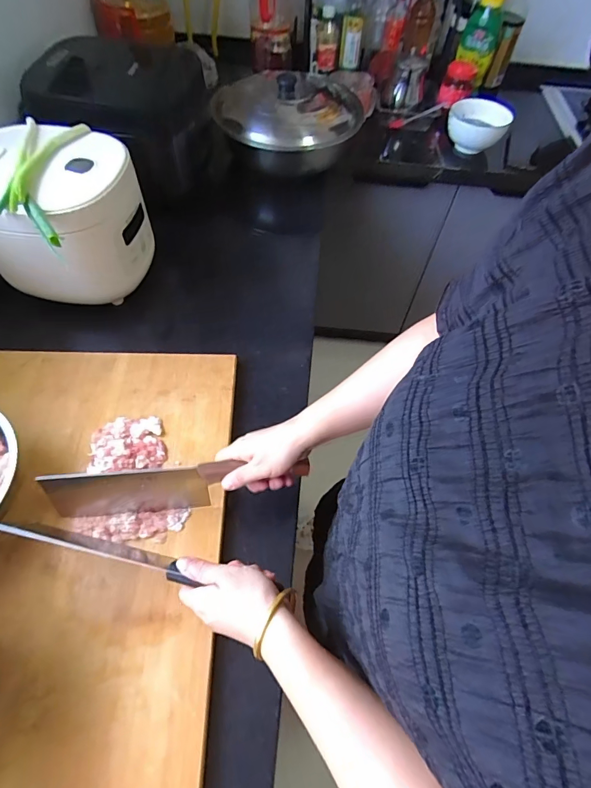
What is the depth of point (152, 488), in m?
0.454
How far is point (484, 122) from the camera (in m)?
0.964
